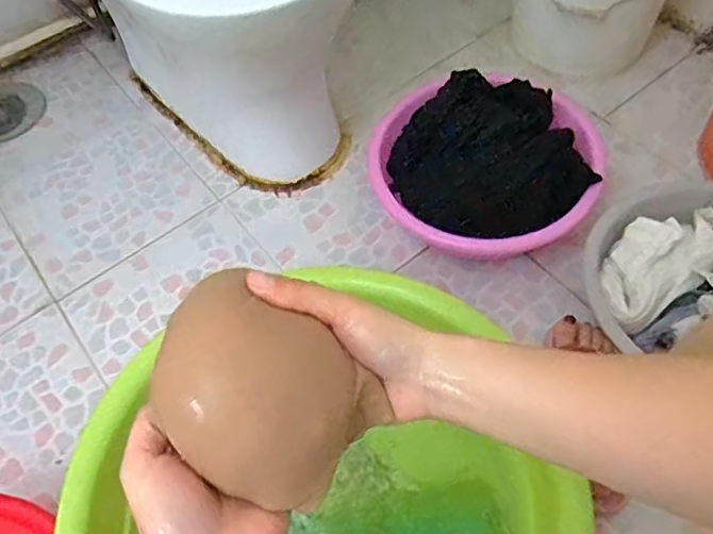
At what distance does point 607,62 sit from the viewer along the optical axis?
103.6 centimetres

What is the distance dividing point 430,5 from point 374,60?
13.8 centimetres

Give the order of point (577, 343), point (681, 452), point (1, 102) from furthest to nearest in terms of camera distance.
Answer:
point (1, 102) > point (577, 343) > point (681, 452)

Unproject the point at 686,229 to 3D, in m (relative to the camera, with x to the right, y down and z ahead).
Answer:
(0.445, -0.051, 0.842)

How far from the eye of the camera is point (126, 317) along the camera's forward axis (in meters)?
0.932

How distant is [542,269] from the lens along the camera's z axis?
0.934m

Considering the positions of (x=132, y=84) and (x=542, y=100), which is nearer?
(x=542, y=100)

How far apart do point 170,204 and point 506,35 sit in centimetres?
66.3

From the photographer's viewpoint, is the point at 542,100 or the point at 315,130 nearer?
the point at 542,100

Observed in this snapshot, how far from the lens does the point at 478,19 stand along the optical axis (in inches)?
44.75

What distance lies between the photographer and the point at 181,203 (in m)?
1.027

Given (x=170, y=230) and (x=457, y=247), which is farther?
(x=170, y=230)

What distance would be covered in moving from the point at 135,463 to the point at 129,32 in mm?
910

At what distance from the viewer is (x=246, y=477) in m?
0.329

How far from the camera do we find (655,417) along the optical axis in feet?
1.004

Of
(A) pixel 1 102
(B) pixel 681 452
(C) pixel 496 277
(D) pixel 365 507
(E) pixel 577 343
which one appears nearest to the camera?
(B) pixel 681 452

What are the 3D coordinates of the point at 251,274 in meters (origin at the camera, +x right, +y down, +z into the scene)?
(-0.063, 0.005, 0.377)

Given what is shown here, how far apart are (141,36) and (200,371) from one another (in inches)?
33.79

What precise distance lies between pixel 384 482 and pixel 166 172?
25.93 inches

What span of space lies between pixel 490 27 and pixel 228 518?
40.59 inches

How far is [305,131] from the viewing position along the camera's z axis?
1.042 metres

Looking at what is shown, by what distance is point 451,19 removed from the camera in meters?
1.141

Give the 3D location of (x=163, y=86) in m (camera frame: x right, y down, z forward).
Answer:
(-0.337, -0.314, 1.090)
